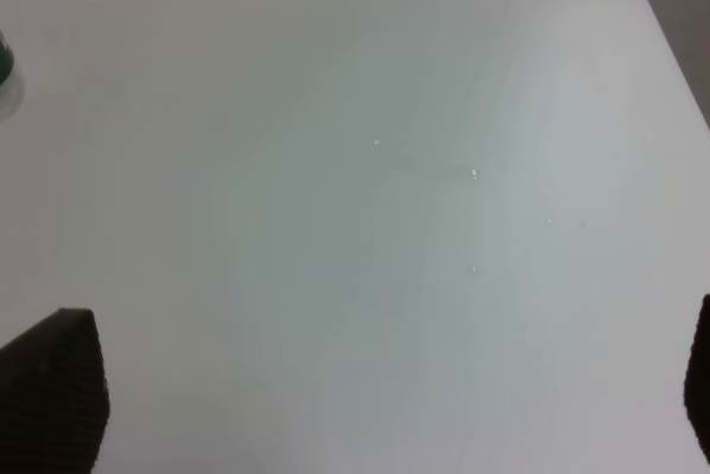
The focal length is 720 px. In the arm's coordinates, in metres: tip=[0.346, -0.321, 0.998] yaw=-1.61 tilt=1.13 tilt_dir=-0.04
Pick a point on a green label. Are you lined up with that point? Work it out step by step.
Green label: at (6, 57)
Where the gripper would land if lowered vertically: below the image
Gap right in the image ~ -0.216 m
Gap up in the image ~ 0.298 m
Image right, in the arm's axes = (cos(yaw), sin(yaw)) = (cos(-1.61), sin(-1.61)) = (-0.039, -0.999)
Image up, in the arm's axes = (-sin(yaw), cos(yaw)) = (0.999, -0.039)
Move = gap right * image right + gap up * image up = -0.216 * (-0.039, -0.999) + 0.298 * (0.999, -0.039) = (0.306, 0.204) m
New position = tip + move = (0.346, -0.321) + (0.306, 0.204) = (0.652, -0.117) m
Length of the move = sqrt(0.306**2 + 0.204**2) = 0.368 m
Lined up (within 0.02 m)? 0.368 >= 0.02, so no
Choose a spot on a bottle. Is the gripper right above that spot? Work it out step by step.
Bottle: at (12, 82)
Where the gripper would land if lowered vertically: below the image
Gap right in the image ~ -0.218 m
Gap up in the image ~ 0.296 m
Image right, in the arm's axes = (cos(yaw), sin(yaw)) = (cos(-1.61), sin(-1.61)) = (-0.039, -0.999)
Image up, in the arm's axes = (-sin(yaw), cos(yaw)) = (0.999, -0.039)
Move = gap right * image right + gap up * image up = -0.218 * (-0.039, -0.999) + 0.296 * (0.999, -0.039) = (0.304, 0.206) m
New position = tip + move = (0.346, -0.321) + (0.304, 0.206) = (0.650, -0.115) m
Length of the move = sqrt(0.304**2 + 0.206**2) = 0.367 m
Lined up (within 0.02 m)? 0.367 >= 0.02, so no
